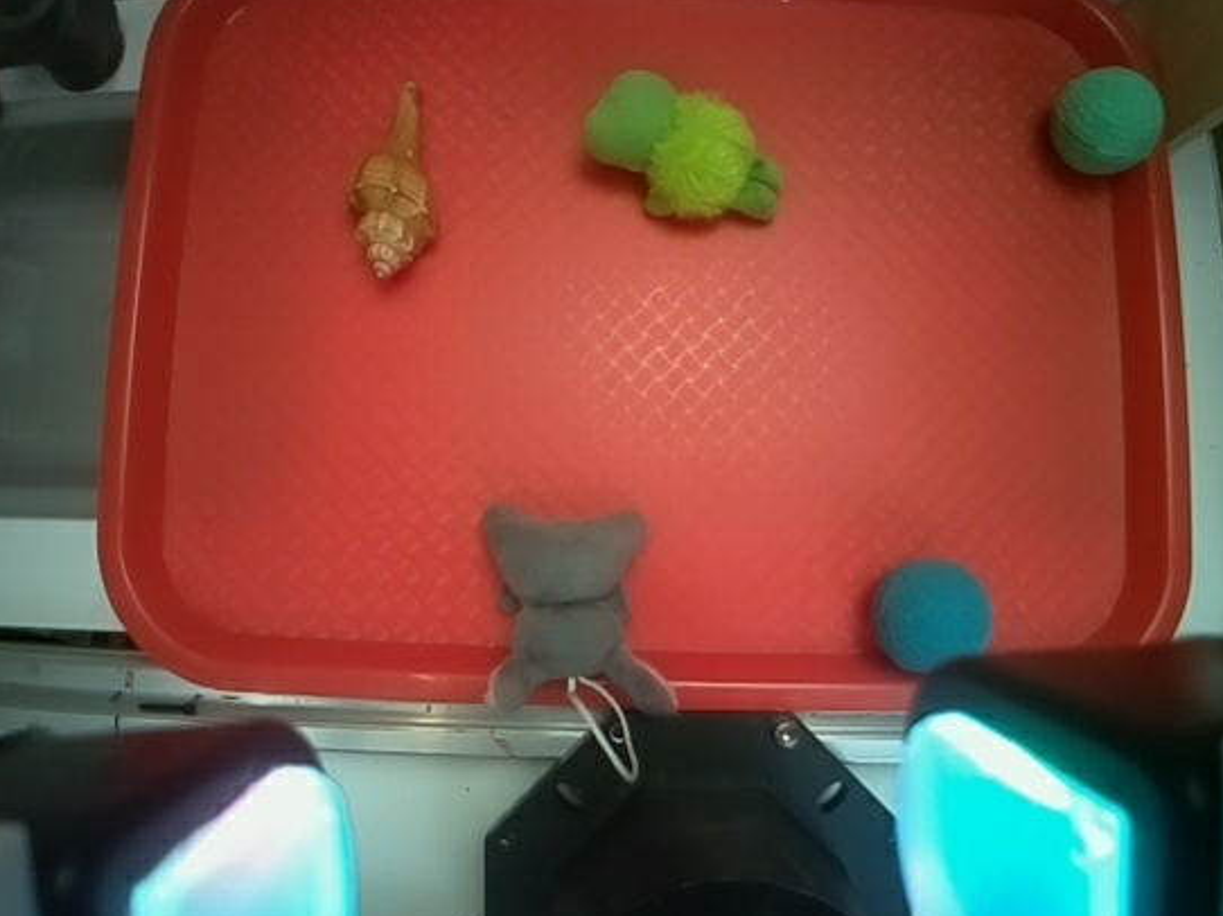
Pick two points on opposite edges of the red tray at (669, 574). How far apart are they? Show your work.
Actual span: about 41.4 cm
Edges: (117, 306), (1180, 328)
Apparent span = sqrt((1180 - 117)^2 + (328 - 306)^2) = 1063 px
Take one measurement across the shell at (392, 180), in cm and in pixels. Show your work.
Actual span: about 2.7 cm
Edges: (351, 186), (427, 176)
Apparent span = sqrt((427 - 351)^2 + (186 - 176)^2) = 77 px
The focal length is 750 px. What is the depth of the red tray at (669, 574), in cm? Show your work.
Depth = focal length * actual span / apparent span = 750 * 41.4 / 1063 = 29.2 cm
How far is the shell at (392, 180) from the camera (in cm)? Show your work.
Depth = focal length * actual span / apparent span = 750 * 2.7 / 77 = 26.3 cm
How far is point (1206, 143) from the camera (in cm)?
30.3
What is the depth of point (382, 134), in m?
0.291
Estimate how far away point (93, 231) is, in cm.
29.4
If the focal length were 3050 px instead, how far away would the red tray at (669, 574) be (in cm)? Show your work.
Depth = focal length * actual span / apparent span = 3050 * 41.4 / 1063 = 118.8 cm
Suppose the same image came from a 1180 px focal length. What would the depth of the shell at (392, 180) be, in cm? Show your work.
Depth = focal length * actual span / apparent span = 1180 * 2.7 / 77 = 41.4 cm
